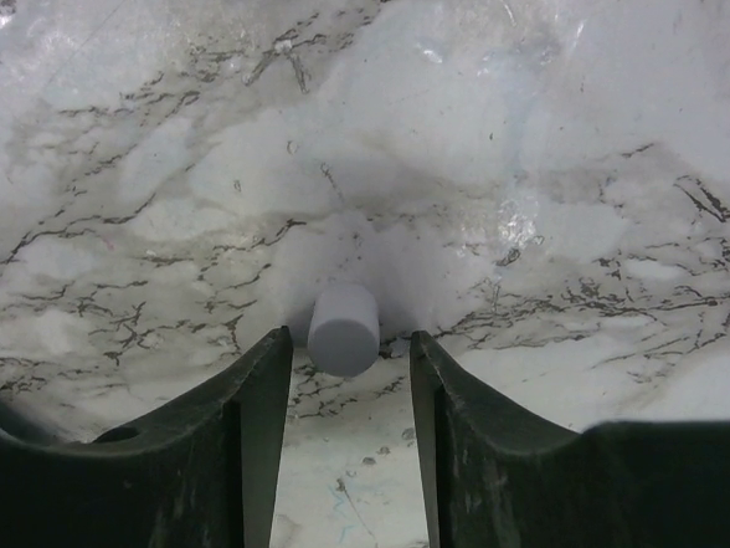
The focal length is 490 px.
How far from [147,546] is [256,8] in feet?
0.369

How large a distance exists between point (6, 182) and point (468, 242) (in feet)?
0.428

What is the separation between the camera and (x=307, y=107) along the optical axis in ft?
0.413

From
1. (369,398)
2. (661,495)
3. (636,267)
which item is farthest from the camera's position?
(369,398)

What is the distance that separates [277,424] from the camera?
13.0 centimetres

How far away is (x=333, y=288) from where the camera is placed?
146mm

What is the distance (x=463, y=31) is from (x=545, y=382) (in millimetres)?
112

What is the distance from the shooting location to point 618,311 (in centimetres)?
15.2

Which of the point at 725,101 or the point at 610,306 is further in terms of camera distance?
the point at 610,306

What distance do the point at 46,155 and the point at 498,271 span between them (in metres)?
0.131

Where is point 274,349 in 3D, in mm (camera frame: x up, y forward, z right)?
(-20, 130, -24)

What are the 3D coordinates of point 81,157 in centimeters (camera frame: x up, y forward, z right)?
(3.2, 13.1, -7.7)

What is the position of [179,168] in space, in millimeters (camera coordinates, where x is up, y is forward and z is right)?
(29, 133, -50)

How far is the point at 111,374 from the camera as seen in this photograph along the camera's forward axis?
162mm

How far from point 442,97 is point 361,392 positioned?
0.316 feet

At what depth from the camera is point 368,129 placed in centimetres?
12.8

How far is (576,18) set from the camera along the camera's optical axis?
0.117 metres

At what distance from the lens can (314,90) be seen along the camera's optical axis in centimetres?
12.4

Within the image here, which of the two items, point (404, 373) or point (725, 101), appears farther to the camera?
point (404, 373)

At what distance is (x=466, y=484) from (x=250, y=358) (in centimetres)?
6.9

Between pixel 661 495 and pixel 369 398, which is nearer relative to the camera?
pixel 661 495

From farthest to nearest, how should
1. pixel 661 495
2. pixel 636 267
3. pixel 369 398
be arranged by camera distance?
pixel 369 398
pixel 636 267
pixel 661 495

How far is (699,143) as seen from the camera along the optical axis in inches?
5.10
